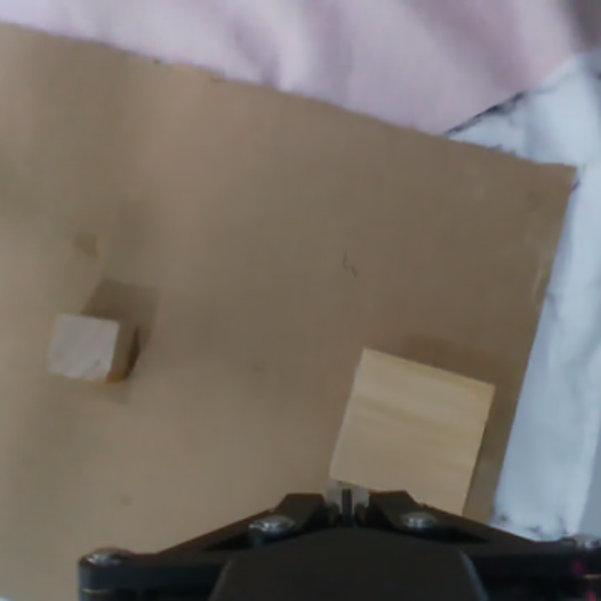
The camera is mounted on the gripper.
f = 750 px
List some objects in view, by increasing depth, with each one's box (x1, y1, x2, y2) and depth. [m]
1. light wooden square block: [331, 349, 494, 514]; 0.336 m
2. small wooden cube: [48, 314, 135, 382]; 0.364 m

